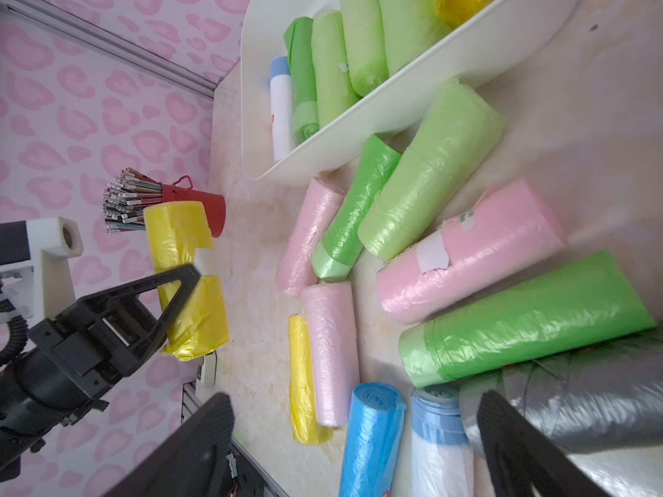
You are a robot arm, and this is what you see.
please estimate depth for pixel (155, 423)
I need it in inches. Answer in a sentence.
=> Pixel (155, 423) lies at roughly 28 inches from the camera.
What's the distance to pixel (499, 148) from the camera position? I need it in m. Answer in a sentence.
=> The distance from the camera to pixel (499, 148) is 0.21 metres.
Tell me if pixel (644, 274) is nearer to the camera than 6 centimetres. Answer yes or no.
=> No
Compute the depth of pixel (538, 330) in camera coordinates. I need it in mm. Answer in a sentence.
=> The range from the camera to pixel (538, 330) is 153 millimetres.
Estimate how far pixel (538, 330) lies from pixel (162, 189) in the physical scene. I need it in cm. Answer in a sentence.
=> Pixel (162, 189) and pixel (538, 330) sit about 61 centimetres from each other.
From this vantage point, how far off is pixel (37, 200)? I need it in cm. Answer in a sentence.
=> Pixel (37, 200) appears at a camera distance of 59 centimetres.
